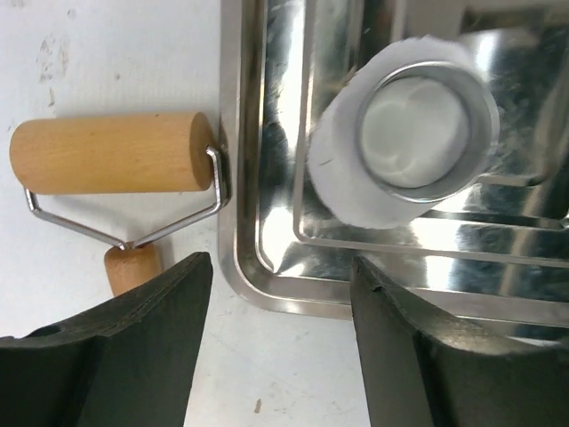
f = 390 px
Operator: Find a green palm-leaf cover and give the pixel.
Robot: I don't see a green palm-leaf cover.
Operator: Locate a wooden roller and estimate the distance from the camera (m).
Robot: (109,153), 0.185 metres
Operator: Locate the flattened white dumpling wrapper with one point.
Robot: (351,189)
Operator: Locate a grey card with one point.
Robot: This photo doesn't show any grey card.
